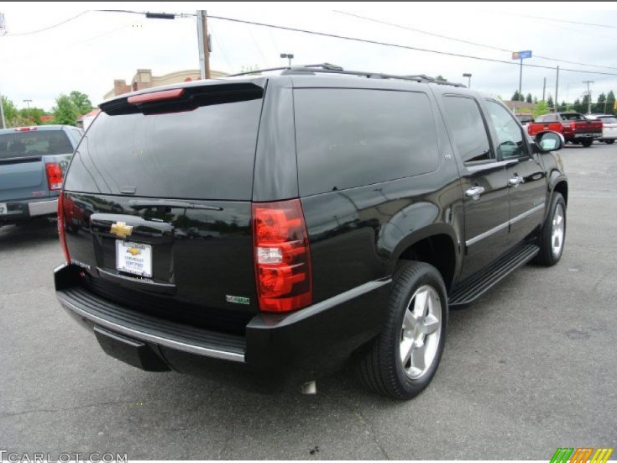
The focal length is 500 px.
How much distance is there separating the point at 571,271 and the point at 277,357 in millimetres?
4248

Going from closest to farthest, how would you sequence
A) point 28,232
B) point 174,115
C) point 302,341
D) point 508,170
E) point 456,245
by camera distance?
1. point 302,341
2. point 174,115
3. point 456,245
4. point 508,170
5. point 28,232

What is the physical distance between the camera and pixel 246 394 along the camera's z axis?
3063mm

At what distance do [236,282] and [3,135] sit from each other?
27.2 feet

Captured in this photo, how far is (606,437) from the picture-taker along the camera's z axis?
2.56m

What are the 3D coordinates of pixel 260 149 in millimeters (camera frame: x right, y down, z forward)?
(-212, -364, 2226)

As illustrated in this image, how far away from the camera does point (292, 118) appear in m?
2.33

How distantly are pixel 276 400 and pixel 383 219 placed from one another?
4.18 ft

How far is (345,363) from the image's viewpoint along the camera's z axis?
8.73ft

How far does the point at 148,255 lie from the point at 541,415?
2.27 m

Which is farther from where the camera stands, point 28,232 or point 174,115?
point 28,232

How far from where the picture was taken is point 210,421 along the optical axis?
282cm

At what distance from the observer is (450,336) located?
12.5 feet

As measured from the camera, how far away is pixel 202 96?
8.26ft

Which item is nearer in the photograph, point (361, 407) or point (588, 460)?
point (588, 460)

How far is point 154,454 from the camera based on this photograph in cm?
255

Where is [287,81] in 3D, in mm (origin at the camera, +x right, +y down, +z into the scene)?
(-101, -718, 2407)

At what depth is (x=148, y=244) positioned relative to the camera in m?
2.48

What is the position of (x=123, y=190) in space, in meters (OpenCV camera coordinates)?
(-0.97, -0.22, 2.64)

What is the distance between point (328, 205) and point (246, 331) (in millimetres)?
680

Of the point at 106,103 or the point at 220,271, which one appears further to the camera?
the point at 106,103

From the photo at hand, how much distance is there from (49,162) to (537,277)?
21.7 ft

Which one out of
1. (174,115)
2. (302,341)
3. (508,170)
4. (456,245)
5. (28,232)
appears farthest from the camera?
(28,232)
